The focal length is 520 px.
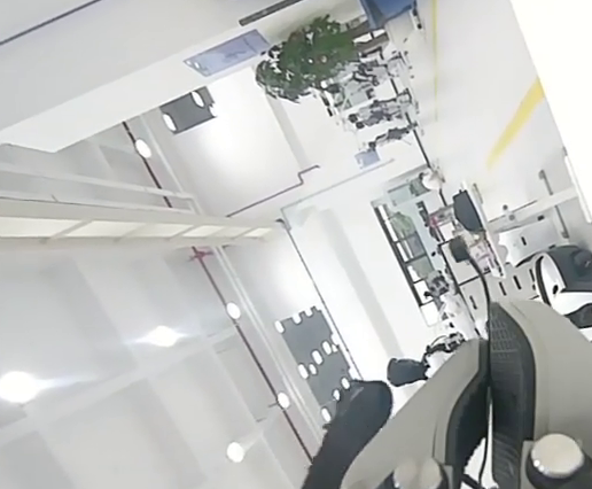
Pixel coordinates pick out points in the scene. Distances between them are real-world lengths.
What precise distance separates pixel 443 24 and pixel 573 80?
4.325 metres

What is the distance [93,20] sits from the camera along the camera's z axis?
5.488 metres

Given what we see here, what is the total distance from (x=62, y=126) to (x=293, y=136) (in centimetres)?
266.8

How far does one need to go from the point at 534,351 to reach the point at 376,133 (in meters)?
7.428

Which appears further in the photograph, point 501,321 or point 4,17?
point 4,17

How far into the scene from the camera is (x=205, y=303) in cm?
825.0

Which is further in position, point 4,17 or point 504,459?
point 4,17

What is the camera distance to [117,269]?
24.326 feet

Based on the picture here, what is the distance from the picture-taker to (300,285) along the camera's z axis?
8296 millimetres

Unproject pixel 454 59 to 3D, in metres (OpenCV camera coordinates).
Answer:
(1.353, -1.570, 4.456)

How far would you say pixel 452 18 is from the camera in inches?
158.75

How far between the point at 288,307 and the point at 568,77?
7976mm

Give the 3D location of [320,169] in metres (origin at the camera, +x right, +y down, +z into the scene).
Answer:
(0.428, -1.002, 7.690)

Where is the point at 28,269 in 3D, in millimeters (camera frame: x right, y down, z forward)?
(-2497, 359, 6552)

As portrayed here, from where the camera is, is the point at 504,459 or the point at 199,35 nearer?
the point at 504,459

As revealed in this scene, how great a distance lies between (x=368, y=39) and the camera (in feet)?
18.993

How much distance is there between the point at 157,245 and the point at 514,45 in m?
6.240

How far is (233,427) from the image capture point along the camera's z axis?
281.13 inches

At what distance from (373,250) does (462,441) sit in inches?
300.08

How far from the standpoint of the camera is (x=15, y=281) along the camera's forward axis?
6.361 metres

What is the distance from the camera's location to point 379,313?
7.706 metres
